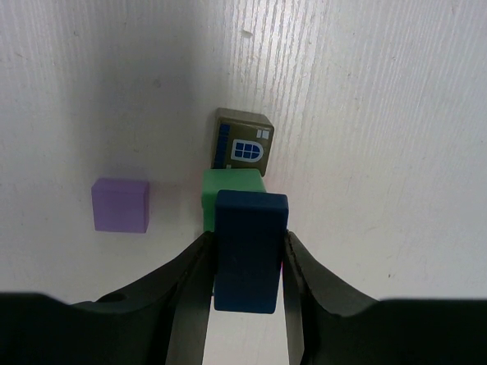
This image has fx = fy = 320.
Operator: How far sideways must you move the gripper to be aligned with the green block at <233, 182>, in centimetres?
Robot: 0.8 cm left
Operator: how far do I still have to push forward to be even with the green block at <233, 182>
Use centimetres.
Robot: About 2.4 cm
Operator: Guess how far the dark blue block at <250, 250> is from the lens. Use centimetres.
Robot: About 14.1 cm
